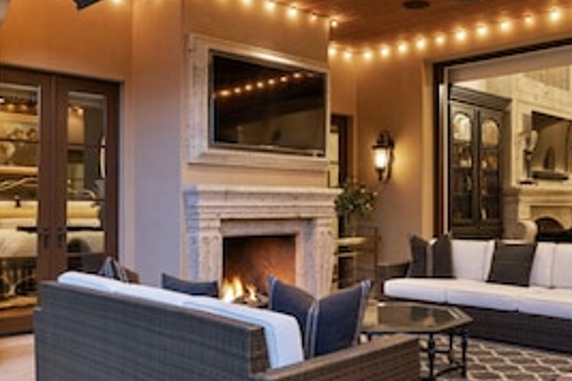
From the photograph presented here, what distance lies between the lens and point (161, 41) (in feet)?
20.0

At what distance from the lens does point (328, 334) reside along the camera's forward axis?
271cm

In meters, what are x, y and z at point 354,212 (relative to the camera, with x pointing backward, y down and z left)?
(-8.26, 0.31, -0.97)

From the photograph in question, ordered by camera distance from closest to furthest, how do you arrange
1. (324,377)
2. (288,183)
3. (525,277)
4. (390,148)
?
(324,377), (525,277), (288,183), (390,148)

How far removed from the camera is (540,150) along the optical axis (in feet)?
33.2

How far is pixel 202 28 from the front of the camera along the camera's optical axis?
599cm

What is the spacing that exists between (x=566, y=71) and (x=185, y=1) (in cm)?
770

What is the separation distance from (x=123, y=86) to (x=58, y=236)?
165 cm

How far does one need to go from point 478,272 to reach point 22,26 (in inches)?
192

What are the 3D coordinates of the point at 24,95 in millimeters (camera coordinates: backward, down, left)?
(-6047, -908, 2446)

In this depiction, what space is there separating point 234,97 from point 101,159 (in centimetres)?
153

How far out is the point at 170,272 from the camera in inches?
231

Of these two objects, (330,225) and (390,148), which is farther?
(390,148)

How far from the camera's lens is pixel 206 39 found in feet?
19.6

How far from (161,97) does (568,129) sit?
7891mm

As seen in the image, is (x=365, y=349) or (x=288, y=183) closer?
(x=365, y=349)

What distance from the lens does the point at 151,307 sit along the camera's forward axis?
293 cm

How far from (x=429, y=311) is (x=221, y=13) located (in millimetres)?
3601

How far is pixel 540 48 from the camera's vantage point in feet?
22.8

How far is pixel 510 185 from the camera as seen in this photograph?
29.9 feet

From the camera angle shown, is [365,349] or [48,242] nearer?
[365,349]

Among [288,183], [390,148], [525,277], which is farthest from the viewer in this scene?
[390,148]

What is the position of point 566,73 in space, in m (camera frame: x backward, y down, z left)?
(-10.56, -2.13, -5.14)
